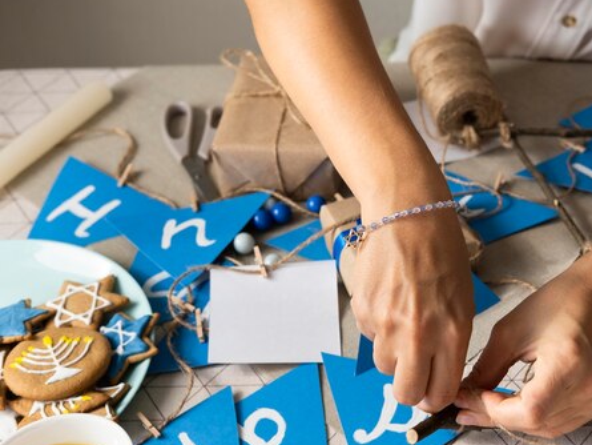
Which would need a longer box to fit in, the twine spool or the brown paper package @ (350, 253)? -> brown paper package
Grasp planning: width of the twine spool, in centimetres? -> 7.1
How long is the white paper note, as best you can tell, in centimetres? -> 11.4
